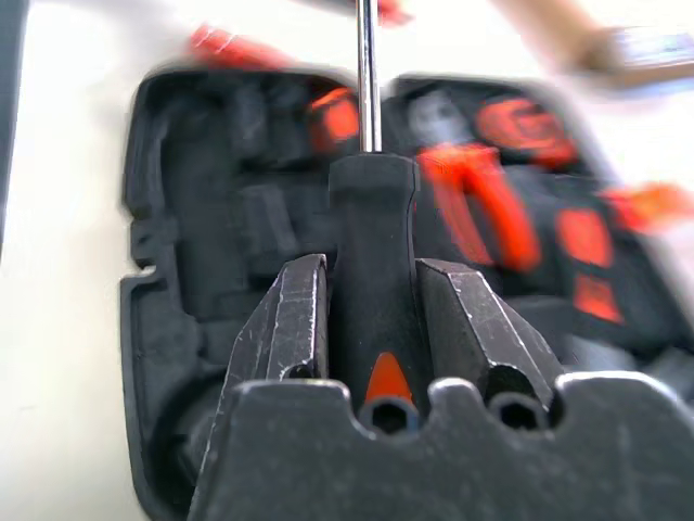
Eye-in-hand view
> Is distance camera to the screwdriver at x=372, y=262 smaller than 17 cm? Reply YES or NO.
YES.
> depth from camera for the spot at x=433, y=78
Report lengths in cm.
About 29.7 cm.
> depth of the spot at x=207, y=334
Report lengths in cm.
About 18.3 cm.
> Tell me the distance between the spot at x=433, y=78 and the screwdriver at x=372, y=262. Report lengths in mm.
About 246 mm.
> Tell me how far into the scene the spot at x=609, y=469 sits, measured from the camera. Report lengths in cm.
About 4.1 cm.
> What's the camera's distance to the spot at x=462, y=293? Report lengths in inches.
About 2.9 in.
